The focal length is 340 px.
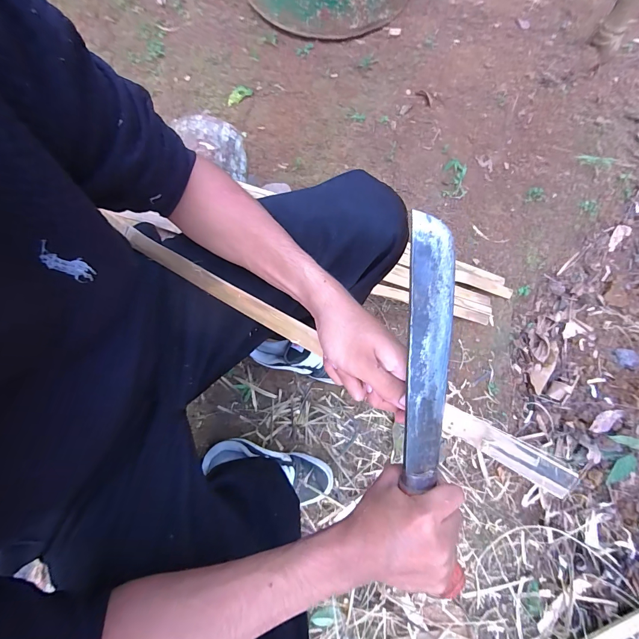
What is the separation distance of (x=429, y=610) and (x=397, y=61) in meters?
1.47

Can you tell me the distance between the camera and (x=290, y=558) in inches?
11.76

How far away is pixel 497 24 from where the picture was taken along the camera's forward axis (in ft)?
3.67

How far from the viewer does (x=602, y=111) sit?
3.204 feet

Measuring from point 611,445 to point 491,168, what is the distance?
29.76 inches

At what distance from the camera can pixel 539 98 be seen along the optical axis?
3.199ft

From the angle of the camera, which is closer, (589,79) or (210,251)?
(210,251)

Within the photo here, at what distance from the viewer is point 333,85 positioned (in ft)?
3.50

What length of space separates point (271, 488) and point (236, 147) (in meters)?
0.67

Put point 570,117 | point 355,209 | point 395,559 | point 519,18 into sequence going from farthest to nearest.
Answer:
point 519,18 → point 570,117 → point 355,209 → point 395,559

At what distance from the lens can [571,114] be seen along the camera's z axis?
0.97 meters

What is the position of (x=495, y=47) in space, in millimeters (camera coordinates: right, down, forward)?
(556, -861, 1071)

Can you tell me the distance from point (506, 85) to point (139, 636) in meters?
1.38

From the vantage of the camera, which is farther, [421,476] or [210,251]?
[210,251]

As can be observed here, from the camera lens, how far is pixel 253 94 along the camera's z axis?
1.07 metres

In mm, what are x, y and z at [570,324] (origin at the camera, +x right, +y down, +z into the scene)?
(679, 14, 918)

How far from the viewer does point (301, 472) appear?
71.0 centimetres

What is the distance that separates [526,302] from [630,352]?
289 mm

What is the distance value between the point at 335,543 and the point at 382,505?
55 mm

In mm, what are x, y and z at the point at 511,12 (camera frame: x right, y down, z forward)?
(641, -1025, 1133)

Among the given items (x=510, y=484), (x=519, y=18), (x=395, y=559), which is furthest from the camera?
(x=519, y=18)

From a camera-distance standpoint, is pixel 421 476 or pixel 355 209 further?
pixel 355 209

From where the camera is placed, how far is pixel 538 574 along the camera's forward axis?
72.0cm
